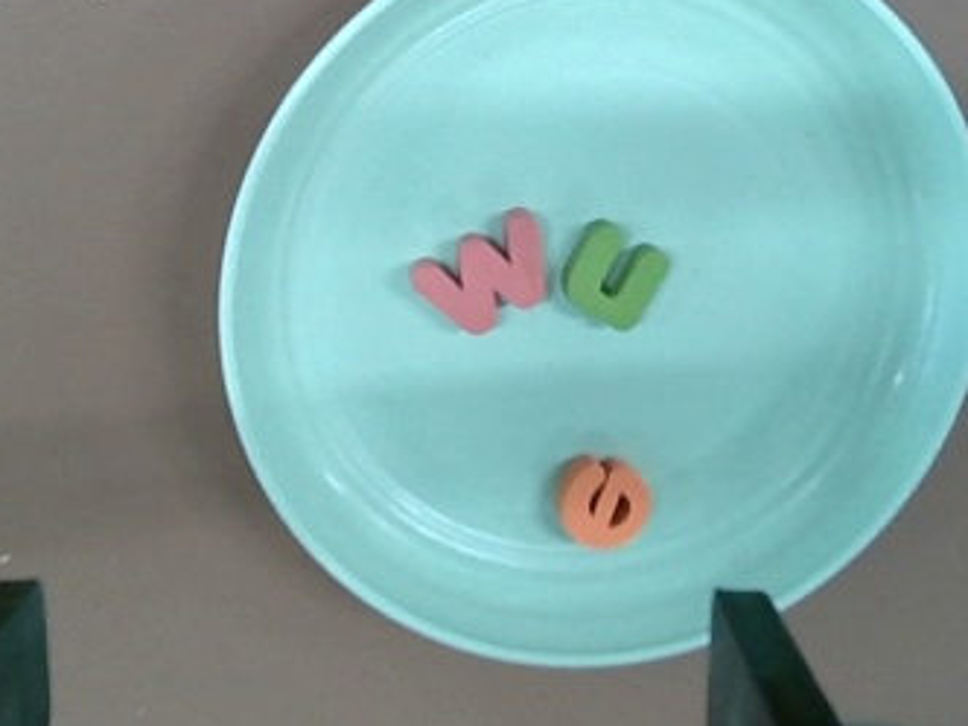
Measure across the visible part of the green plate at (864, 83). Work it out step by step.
Actual span ≈ 19.8 cm
Edge pixels: (242, 447), (966, 122)
Span in the image = √((966 − 242)² + (447 − 122)²) = 794 px
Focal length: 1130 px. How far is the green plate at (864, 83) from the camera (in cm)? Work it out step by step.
Depth = focal length × actual span ÷ span in the image = 1130 × 19.8 ÷ 794 = 28.2 cm
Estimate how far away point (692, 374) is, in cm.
31.1
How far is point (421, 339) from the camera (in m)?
0.300
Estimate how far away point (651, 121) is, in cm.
29.4
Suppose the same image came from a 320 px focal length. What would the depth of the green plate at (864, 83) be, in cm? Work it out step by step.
Depth = focal length × actual span ÷ span in the image = 320 × 19.8 ÷ 794 = 8.0 cm
